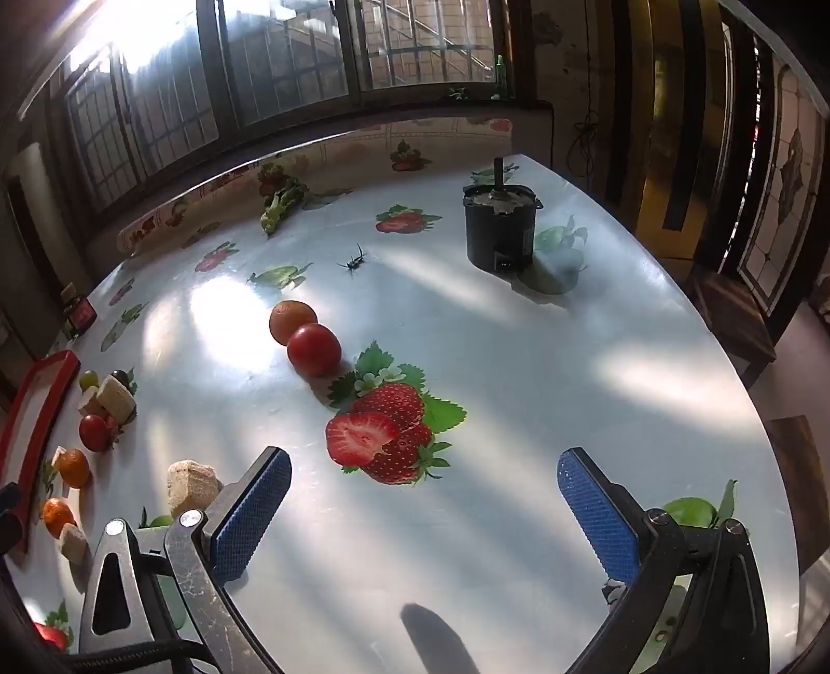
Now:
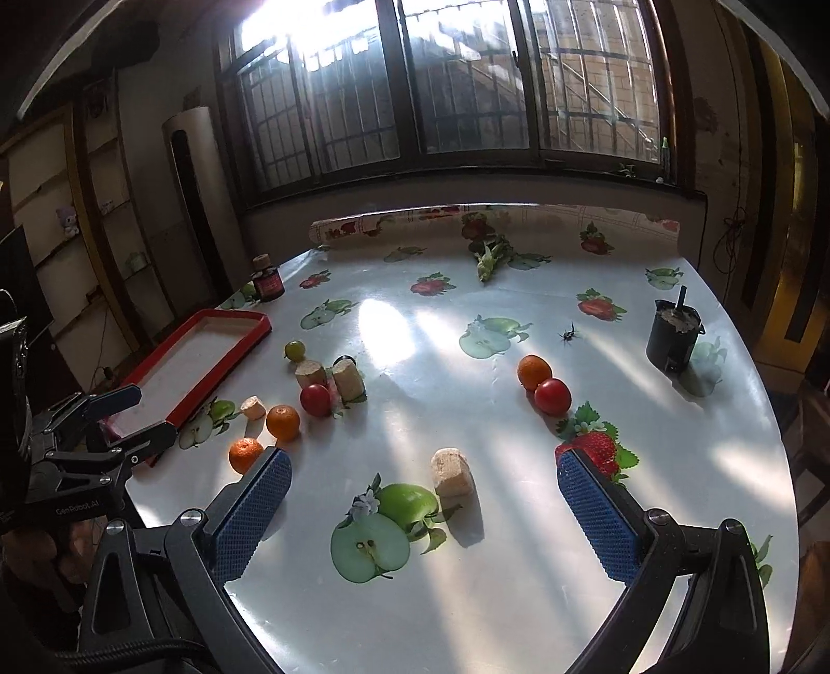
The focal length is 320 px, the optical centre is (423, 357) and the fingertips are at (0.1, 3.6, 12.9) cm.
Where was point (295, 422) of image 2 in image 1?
[83, 465]
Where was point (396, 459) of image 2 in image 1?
[156, 484]
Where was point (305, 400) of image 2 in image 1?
[83, 437]
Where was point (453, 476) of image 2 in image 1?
[180, 503]
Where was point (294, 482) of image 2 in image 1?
[90, 536]
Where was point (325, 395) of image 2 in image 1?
[100, 424]
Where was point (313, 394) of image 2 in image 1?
[88, 428]
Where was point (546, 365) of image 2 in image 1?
[306, 309]
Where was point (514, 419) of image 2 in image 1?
[273, 395]
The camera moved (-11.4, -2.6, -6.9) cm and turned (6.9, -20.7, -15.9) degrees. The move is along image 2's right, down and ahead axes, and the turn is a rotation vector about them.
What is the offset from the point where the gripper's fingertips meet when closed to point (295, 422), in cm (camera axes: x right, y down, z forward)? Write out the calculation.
Same point in image 1: (83, 465)
Lens distortion: too large to triangulate
Estimated depth ≈ 28.8 cm
Right of the camera ≈ -12.3 cm
Down from the camera ≈ 6.4 cm
Offset = (right, down, depth) - fingertips = (-12.3, 6.4, 28.8) - (0.1, 3.6, 12.9) = (-12.4, 2.8, 15.9) cm
Between the fingers? no
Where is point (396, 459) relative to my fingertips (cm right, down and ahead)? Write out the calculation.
Same point in image 1: (156, 484)
Lens distortion: too large to triangulate
Estimated depth ≈ 26.3 cm
Right of the camera ≈ -2.3 cm
Down from the camera ≈ 8.7 cm
Offset = (right, down, depth) - fingertips = (-2.3, 8.7, 26.3) - (0.1, 3.6, 12.9) = (-2.4, 5.1, 13.4) cm
Between the fingers? no
